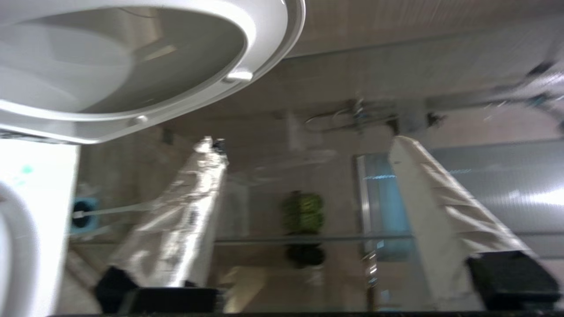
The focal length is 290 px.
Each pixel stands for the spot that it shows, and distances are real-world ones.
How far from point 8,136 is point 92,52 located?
0.249 m

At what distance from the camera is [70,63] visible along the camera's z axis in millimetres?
369

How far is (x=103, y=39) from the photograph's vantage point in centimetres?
34.4

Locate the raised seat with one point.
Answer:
(247, 75)

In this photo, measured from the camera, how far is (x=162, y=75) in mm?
426

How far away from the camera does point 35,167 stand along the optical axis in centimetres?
49.6

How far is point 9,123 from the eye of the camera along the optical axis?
43.6 centimetres

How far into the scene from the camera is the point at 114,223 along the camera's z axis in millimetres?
862

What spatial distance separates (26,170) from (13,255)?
154mm

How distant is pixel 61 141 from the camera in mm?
547

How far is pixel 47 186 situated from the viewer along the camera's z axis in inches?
20.23

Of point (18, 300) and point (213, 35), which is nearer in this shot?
point (213, 35)

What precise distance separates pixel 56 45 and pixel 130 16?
10.1 centimetres

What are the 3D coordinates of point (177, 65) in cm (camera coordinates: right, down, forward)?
(-15.3, -13.7, 40.8)

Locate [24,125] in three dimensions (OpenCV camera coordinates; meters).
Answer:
(-0.416, -0.057, 0.452)

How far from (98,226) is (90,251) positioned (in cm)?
18.9

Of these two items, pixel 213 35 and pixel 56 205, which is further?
pixel 56 205
